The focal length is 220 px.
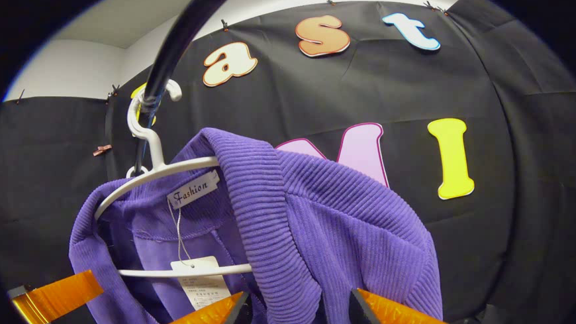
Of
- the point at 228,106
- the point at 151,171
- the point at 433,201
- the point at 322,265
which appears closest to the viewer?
the point at 322,265

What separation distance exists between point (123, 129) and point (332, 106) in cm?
96.6

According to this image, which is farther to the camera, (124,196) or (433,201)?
(433,201)

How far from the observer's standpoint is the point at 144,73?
0.84 metres

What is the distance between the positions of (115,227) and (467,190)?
0.80 meters

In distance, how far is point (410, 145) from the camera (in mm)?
544

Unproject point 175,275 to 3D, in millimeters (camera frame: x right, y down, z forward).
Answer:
(-96, 101, 133)

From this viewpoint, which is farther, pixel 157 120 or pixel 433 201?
pixel 157 120

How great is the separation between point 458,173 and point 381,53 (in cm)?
52.2

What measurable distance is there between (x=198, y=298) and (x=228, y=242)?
0.07 metres

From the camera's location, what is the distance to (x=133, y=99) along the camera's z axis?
143mm

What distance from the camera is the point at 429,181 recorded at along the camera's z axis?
518 mm

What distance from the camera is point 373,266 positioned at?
0.349 feet

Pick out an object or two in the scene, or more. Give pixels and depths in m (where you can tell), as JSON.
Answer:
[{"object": "paper tag", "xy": [200, 285], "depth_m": 0.138}, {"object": "hanger", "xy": [155, 169]}, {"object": "cardigan", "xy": [307, 238], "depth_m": 0.109}]

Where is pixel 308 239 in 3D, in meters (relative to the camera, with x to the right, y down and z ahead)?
(0.011, 0.048, 0.109)

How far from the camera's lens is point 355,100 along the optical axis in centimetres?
60.8

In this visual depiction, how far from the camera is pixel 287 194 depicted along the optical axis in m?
0.12

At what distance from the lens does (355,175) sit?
12.3 cm
